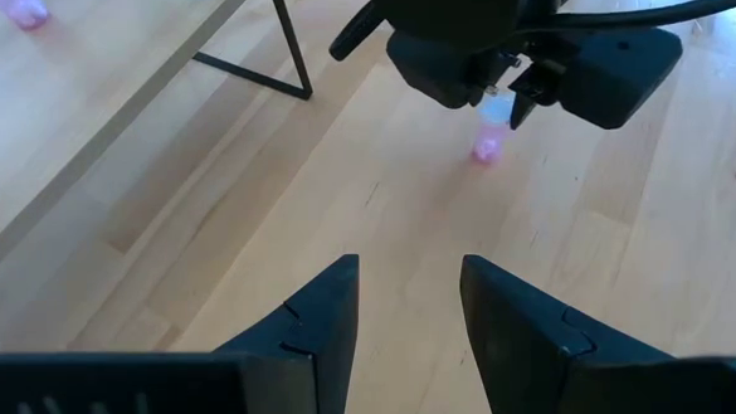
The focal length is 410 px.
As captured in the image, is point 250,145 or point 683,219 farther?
point 250,145

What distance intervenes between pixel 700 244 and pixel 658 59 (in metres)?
0.199

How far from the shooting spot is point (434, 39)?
0.160 metres

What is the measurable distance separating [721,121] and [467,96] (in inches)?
12.23

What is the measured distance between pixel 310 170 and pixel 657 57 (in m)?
0.274

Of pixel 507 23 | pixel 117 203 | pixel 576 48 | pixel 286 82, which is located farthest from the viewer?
pixel 286 82

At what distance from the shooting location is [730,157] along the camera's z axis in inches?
13.78

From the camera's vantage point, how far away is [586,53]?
20.4 centimetres

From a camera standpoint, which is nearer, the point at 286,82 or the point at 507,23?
the point at 507,23

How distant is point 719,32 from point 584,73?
35.2 centimetres

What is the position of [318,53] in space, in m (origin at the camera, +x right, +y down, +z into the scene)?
(-0.055, -0.172, 0.456)

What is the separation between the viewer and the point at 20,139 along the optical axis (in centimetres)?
23.9

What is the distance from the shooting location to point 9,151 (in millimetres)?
235

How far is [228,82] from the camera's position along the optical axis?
1.470ft

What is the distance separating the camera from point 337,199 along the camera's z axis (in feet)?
1.204

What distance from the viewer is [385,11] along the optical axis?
16.1cm

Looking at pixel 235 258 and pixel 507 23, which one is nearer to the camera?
pixel 507 23

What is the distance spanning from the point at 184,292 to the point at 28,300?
0.457 ft

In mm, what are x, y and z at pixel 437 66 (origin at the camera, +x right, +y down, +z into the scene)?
(35, -70, 203)

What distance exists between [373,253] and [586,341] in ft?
0.917

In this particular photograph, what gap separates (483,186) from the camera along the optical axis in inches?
14.14

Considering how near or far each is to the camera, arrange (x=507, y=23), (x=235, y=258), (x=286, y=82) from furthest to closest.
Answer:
(x=286, y=82) → (x=235, y=258) → (x=507, y=23)

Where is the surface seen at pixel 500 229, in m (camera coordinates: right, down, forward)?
(0.111, 0.019, 0.339)
